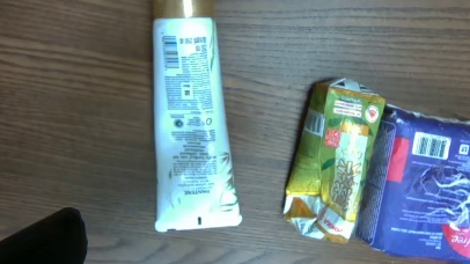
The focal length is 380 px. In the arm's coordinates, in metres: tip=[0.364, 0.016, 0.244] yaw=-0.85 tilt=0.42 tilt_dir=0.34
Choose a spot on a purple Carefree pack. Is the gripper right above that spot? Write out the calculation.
Purple Carefree pack: pixel (445, 160)
Where the gripper would land: (229, 114)
Offset right in the image ≈ 0.178 m
Offset up in the image ≈ -0.034 m
Image right, in the arm's axes = (cos(yaw), sin(yaw)) = (cos(-0.85), sin(-0.85)) = (0.660, -0.751)
Image up, in the arm's axes = (-sin(yaw), cos(yaw)) = (0.751, 0.660)
Move = offset right × image right + offset up × image up = 0.178 × (0.660, -0.751) + (-0.034) × (0.751, 0.660) = (0.092, -0.156) m
Target = tip + move = (0.364, 0.016) + (0.092, -0.156) = (0.456, -0.140) m
Distance to move = √(0.092² + (-0.156)²) = 0.181 m
Lined up (within 0.02 m)? 0.181 ≥ 0.02, so no
